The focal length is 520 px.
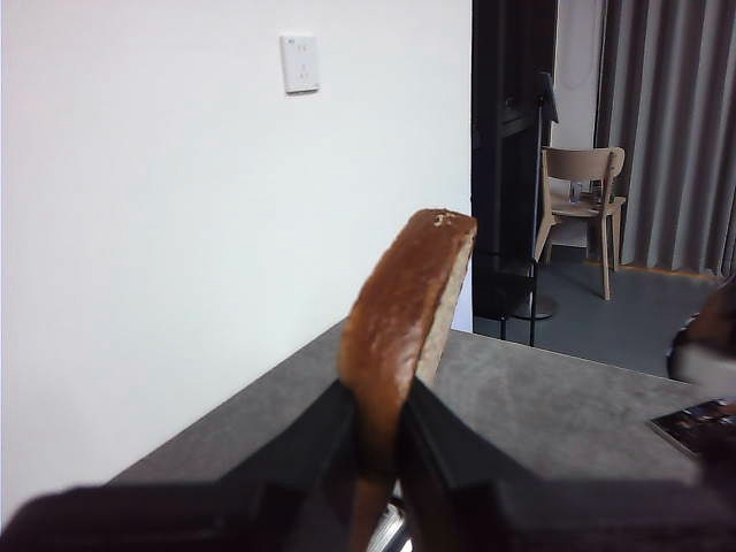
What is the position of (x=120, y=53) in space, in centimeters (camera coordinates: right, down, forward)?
(-31.1, -27.2, 63.8)

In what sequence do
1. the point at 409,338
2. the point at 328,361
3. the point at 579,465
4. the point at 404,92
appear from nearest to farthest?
the point at 409,338
the point at 579,465
the point at 328,361
the point at 404,92

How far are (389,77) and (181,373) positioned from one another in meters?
0.745

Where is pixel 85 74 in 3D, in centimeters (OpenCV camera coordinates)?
(-33.7, -23.5, 60.7)

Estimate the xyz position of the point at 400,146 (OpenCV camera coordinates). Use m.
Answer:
(0.057, -0.305, 1.224)

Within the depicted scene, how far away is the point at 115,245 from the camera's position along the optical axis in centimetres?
67.4

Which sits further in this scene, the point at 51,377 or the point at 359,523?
the point at 51,377

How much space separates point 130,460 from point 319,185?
0.556 m

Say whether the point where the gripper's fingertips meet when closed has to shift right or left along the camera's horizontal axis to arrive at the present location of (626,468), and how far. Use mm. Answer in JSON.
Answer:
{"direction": "right", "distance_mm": 321}

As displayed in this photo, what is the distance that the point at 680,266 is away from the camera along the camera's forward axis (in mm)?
3247

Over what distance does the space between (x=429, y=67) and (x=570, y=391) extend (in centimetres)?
84.1

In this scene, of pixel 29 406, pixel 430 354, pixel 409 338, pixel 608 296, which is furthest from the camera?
pixel 608 296

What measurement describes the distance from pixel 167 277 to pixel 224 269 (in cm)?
10.3

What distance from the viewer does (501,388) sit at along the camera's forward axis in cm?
85.4

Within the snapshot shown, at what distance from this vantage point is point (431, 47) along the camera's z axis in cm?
127.2

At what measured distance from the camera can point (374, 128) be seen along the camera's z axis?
1.117 metres

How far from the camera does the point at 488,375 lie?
89.3 cm

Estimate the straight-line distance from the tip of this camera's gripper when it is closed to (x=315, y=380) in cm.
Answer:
80.7

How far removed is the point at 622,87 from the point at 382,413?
3.464 meters

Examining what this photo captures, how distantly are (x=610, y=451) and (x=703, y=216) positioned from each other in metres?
2.935

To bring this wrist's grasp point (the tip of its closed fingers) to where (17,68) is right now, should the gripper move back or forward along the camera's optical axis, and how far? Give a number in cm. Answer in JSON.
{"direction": "forward", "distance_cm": 41.4}

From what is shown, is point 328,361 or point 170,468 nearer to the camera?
point 170,468

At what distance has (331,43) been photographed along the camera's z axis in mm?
956

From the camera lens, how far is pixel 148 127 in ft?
2.245

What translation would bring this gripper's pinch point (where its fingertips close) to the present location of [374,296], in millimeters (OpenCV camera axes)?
(0, -23, -22)

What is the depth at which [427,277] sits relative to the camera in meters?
0.112
